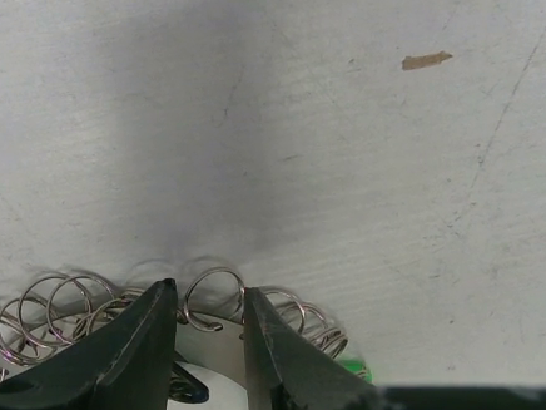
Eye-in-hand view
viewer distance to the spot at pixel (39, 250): 0.149 m.
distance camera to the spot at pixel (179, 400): 0.183 m.
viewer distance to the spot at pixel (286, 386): 0.074 m.
